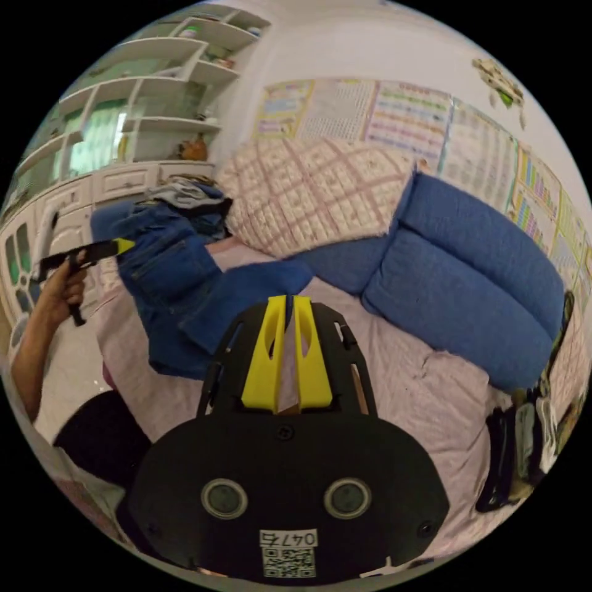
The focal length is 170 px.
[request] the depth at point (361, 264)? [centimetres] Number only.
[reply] 76.5
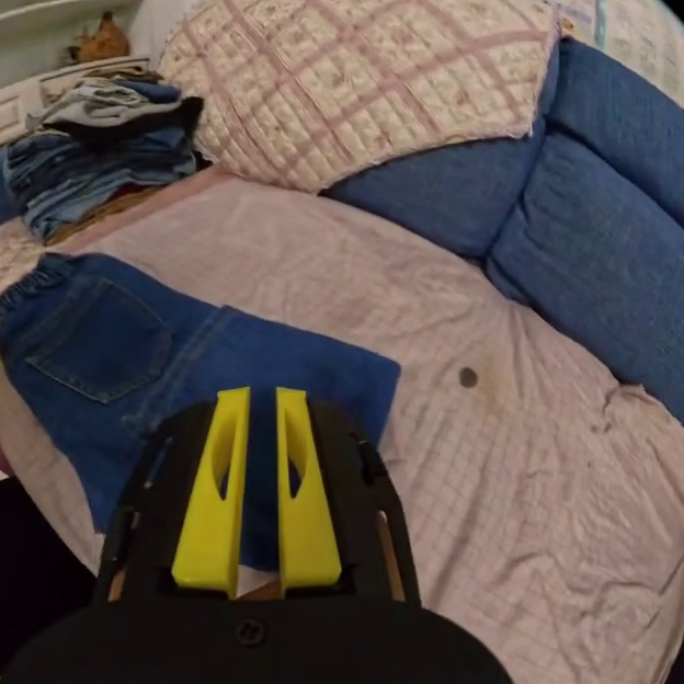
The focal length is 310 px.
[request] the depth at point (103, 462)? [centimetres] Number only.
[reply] 26.1
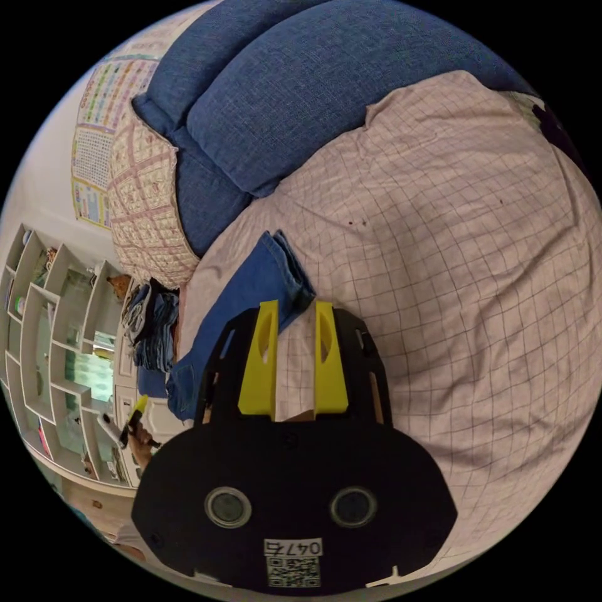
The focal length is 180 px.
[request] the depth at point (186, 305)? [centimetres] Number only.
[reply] 93.7
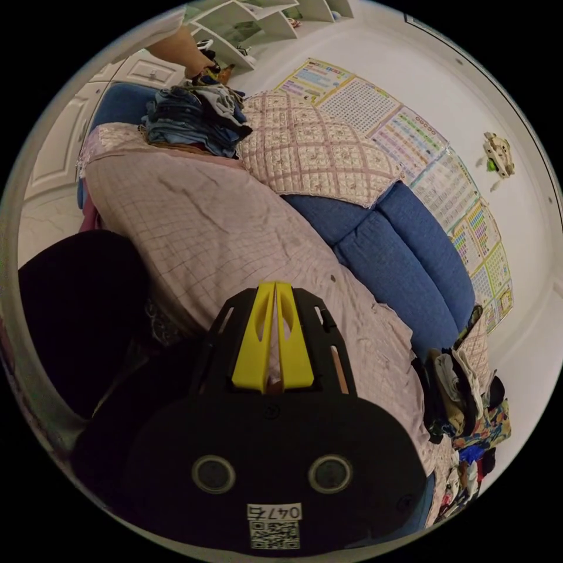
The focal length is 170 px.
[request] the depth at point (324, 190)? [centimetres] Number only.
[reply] 83.8
